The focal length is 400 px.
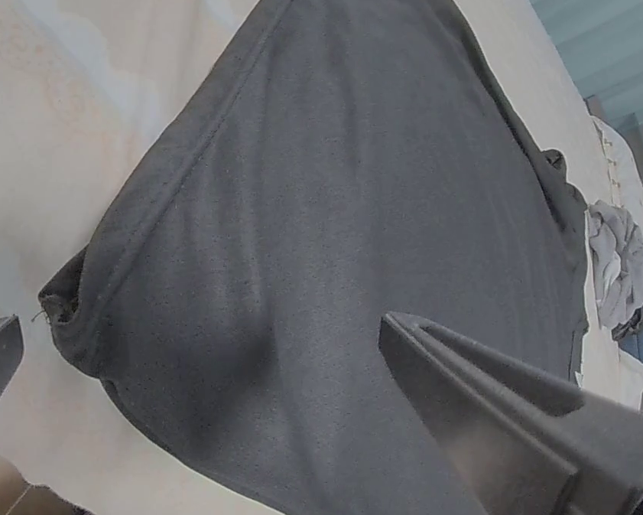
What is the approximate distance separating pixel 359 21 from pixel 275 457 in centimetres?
23.7

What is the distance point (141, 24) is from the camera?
4.86 inches

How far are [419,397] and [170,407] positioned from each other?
7.5 centimetres

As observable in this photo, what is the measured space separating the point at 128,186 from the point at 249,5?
0.119 metres

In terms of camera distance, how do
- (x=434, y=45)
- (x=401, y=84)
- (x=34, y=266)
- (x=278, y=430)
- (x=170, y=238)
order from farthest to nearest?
(x=434, y=45), (x=401, y=84), (x=278, y=430), (x=170, y=238), (x=34, y=266)

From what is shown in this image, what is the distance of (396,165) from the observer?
23.3 centimetres

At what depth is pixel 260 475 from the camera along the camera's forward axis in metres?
0.150

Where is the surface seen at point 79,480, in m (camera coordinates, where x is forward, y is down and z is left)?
(0.114, 0.080, 0.072)

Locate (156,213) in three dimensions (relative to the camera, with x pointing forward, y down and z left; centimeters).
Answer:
(12.0, -1.2, 5.2)

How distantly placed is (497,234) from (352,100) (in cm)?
19.5

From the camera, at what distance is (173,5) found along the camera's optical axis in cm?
13.4

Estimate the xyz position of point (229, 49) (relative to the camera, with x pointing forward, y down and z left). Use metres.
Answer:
(0.150, -0.087, 0.036)

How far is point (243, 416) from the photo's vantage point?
0.472 feet

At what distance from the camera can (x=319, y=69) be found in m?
0.191

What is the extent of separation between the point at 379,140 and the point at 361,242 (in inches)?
2.50

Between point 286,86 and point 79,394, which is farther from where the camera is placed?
point 286,86

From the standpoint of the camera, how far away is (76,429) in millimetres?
110

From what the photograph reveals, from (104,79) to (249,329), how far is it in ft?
0.341

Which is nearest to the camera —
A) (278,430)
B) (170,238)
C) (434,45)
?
(170,238)

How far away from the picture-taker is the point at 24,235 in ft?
0.312

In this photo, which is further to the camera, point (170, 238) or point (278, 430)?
point (278, 430)

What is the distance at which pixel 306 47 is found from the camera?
0.185 metres

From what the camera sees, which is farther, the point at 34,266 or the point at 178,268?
the point at 178,268
